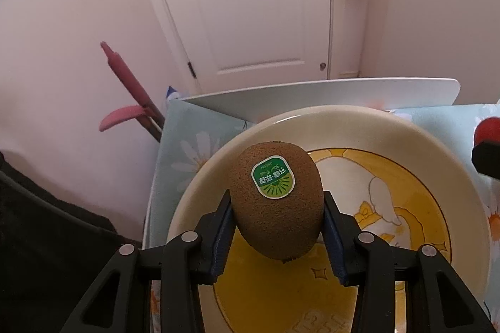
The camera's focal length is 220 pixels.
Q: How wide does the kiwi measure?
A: About 0.042 m.
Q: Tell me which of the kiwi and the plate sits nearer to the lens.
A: It's the kiwi.
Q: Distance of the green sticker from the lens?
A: Looks like 0.095 m.
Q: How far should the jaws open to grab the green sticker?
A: My estimate is 0.017 m.
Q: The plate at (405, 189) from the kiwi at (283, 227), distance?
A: About 0.101 m apart.
